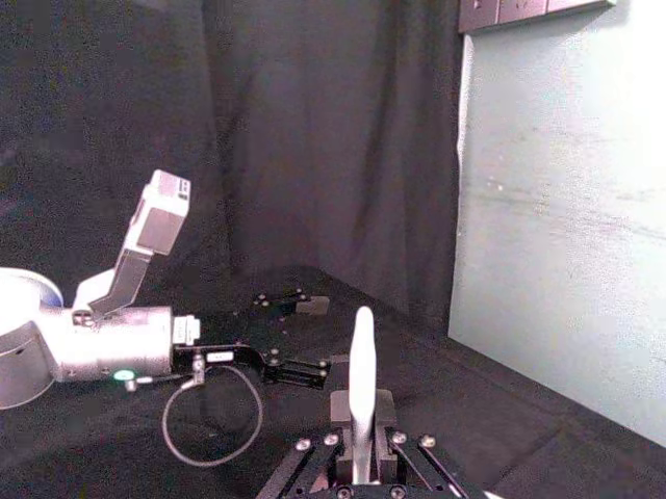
<question>Please report the distance between the lens and the point at [191, 80]. Give it in cm. Digits only.</question>
<answer>68.3</answer>
<question>the depth at the point at [25, 448] in cm? Digits only.</question>
<answer>38.3</answer>
<question>Compare the point at [299, 308] with the point at [488, 313]: which one is closer to the camera?</question>
<answer>point at [299, 308]</answer>
<question>Give the depth of the point at [638, 347] relative to the camera. Give it in cm. Digits only.</question>
<answer>67.1</answer>
<question>Camera distance of the point at [377, 24] in cm? Digits only.</question>
<answer>77.1</answer>
<question>What depth does the camera see the point at [390, 152] at in cm? Digits only.</question>
<answer>86.5</answer>
